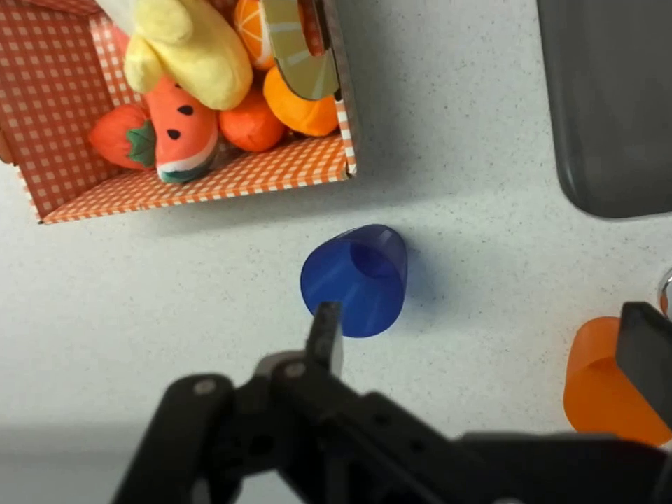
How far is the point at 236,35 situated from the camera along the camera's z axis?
0.355 meters

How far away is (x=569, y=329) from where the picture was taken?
0.406 m

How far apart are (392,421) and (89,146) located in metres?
0.429

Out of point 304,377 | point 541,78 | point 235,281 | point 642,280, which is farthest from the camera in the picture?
point 235,281

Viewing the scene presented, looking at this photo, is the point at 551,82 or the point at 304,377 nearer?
the point at 304,377

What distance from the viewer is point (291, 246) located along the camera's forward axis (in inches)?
18.30

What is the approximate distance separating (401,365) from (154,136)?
0.288 metres

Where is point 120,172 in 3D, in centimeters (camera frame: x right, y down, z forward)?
(-18.7, -6.9, 46.6)

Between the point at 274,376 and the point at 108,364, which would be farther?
the point at 108,364

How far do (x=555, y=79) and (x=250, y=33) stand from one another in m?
0.212

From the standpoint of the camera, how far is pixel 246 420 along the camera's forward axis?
0.369 feet

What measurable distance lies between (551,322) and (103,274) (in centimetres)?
43.9

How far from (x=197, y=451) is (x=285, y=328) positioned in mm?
410

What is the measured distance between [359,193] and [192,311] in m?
0.221

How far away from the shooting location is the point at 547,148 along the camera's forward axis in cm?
36.4

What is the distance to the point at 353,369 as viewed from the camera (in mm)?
490

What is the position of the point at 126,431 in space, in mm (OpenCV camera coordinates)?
(-245, 212, 627)

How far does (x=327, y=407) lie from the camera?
0.098m

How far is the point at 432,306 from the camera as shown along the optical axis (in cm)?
43.9

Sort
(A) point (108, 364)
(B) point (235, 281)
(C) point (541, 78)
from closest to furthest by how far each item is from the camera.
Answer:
(C) point (541, 78), (B) point (235, 281), (A) point (108, 364)

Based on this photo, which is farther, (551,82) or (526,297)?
(526,297)

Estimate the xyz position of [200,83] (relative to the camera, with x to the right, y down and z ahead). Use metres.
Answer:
(-0.089, -0.111, 0.348)

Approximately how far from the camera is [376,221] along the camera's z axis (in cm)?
42.9
